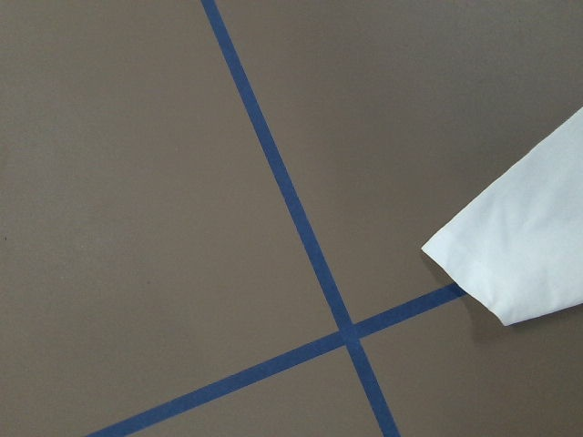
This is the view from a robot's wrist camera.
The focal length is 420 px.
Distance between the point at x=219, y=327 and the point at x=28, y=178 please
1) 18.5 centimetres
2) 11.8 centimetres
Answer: 1) 18.5 centimetres
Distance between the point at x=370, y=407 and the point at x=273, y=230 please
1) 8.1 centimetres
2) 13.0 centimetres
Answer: 2) 13.0 centimetres
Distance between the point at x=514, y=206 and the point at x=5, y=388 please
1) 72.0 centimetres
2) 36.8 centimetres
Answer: 2) 36.8 centimetres
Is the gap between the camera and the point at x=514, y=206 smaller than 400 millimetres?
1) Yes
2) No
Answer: 1) Yes
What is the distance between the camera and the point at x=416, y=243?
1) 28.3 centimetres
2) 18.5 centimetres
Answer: 1) 28.3 centimetres
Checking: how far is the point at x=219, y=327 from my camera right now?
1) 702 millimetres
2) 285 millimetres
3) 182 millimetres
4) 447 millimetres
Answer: 2) 285 millimetres
